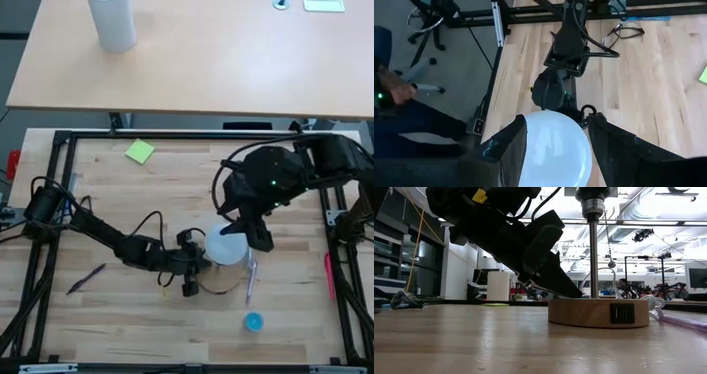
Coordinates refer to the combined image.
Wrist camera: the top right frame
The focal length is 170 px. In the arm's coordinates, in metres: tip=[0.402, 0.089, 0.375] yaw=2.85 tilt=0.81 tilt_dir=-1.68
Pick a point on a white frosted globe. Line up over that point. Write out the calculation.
White frosted globe: pixel (553, 155)
Going straight down, the gripper lands at: (574, 159)
Gap right in the picture: about -0.016 m
Gap up in the picture: about -0.014 m (measured parallel to the ground, though from here the point appears above the landing spot)
Picture right, in the arm's axes = (cos(yaw), sin(yaw)) = (cos(2.85), sin(2.85)) = (-0.958, 0.287)
Picture up, in the arm's axes = (-sin(yaw), cos(yaw)) = (-0.287, -0.958)
Move = gap right * picture right + gap up * picture up = -0.016 * (-0.958, 0.287) + (-0.014) * (-0.287, -0.958) = (0.019, 0.009) m
Goal = tip + move = (0.402, 0.089) + (0.019, 0.009) = (0.421, 0.098) m
Distance to move = sqrt(0.019^2 + 0.009^2) = 0.021 m
Lined up before moving (within 0.02 m)? 0.021 >= 0.02, so no
